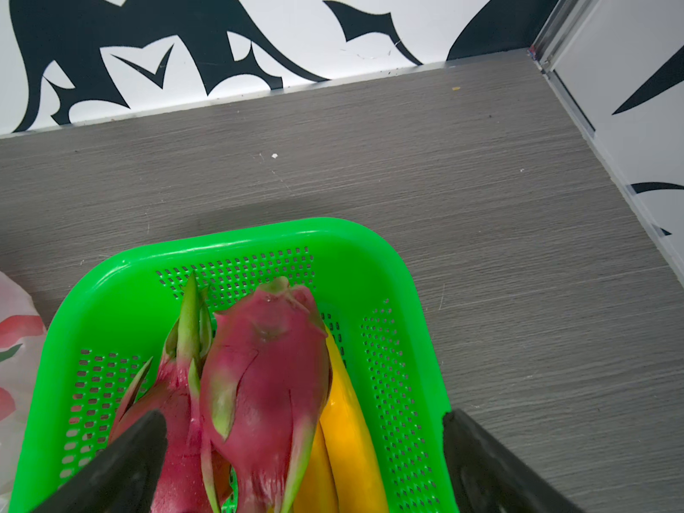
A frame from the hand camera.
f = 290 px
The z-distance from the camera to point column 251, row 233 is 22.0cm.
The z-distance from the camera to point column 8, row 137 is 37.1cm.
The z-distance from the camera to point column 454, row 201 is 36.3cm.
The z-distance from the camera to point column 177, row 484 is 16.8cm.
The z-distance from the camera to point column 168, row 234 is 32.5cm.
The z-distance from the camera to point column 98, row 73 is 36.7cm.
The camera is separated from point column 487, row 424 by 27.1cm.
